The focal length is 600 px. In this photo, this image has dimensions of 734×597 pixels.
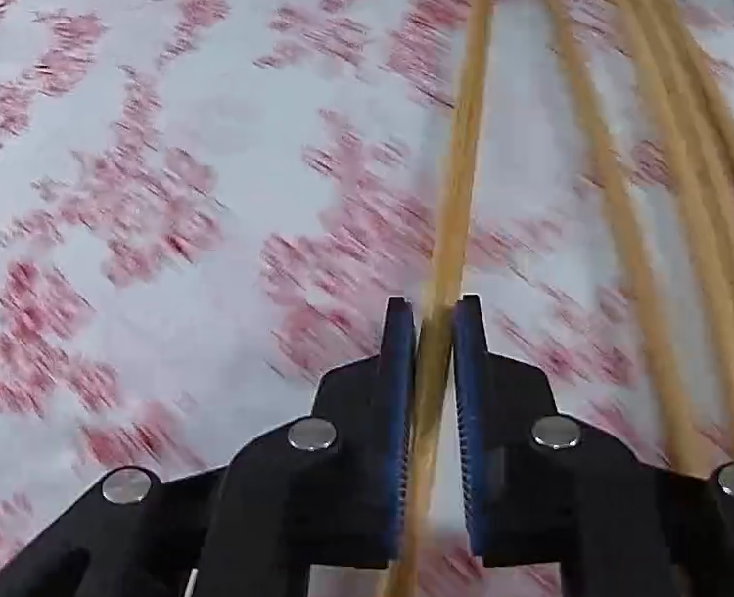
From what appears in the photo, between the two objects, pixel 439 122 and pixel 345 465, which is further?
pixel 439 122

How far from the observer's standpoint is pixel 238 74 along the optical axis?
167mm

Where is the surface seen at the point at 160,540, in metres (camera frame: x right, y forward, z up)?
(-0.028, 0.075, -0.034)

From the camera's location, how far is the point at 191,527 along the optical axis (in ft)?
0.259

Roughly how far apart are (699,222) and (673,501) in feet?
0.279

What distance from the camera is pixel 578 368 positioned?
12.6cm

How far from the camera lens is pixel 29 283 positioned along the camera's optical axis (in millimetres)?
144

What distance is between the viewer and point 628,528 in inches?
2.57

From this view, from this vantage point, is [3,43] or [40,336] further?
[3,43]

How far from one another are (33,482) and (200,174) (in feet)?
0.299

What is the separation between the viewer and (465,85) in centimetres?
15.9

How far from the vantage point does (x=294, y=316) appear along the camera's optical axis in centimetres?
13.7

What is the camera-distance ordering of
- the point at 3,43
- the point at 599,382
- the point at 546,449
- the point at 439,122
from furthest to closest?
1. the point at 3,43
2. the point at 439,122
3. the point at 599,382
4. the point at 546,449

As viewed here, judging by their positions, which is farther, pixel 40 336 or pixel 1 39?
pixel 1 39

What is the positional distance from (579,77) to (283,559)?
0.483 ft

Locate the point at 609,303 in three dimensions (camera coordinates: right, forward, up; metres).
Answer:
(0.055, 0.131, -0.003)

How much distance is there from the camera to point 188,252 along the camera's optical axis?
145 mm

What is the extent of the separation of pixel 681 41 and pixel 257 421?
0.164m

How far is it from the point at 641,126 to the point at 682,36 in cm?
4.3

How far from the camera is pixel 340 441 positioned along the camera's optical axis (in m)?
0.086

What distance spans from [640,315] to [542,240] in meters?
0.030

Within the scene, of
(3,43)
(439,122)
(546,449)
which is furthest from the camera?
(3,43)

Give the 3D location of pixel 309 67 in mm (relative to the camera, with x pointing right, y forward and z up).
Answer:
(-18, 167, 67)
